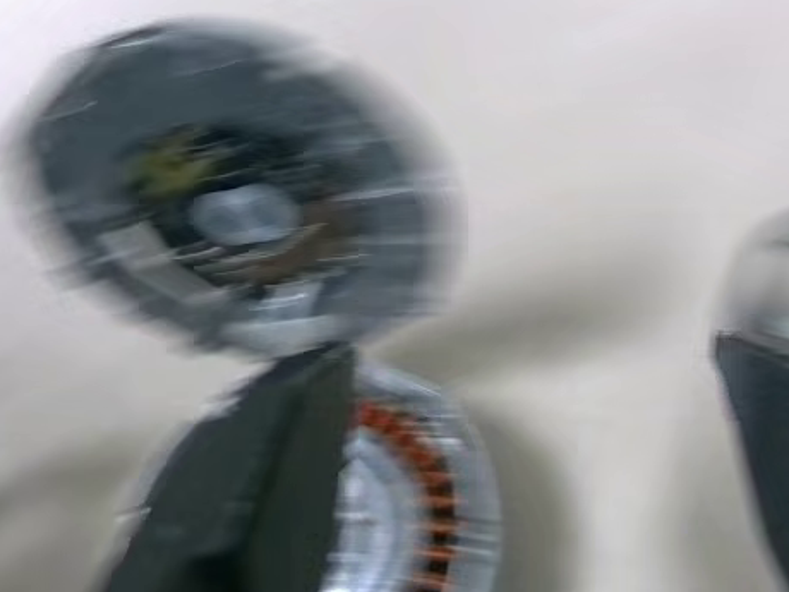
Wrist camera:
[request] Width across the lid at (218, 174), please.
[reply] Somewhere near 8.7 centimeters.
